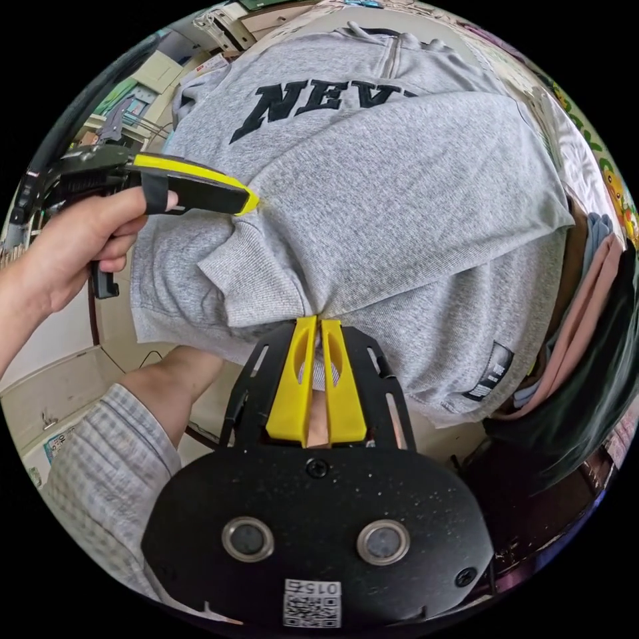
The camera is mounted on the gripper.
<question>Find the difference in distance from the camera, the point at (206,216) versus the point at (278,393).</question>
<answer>Just about 2.6 inches.</answer>
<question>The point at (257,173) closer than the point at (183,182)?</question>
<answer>no</answer>
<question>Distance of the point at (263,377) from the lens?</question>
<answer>It's 3.1 inches away.</answer>
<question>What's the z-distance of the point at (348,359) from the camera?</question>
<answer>The depth is 3.5 inches.</answer>
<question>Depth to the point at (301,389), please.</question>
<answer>It's roughly 2.9 inches from the lens.</answer>
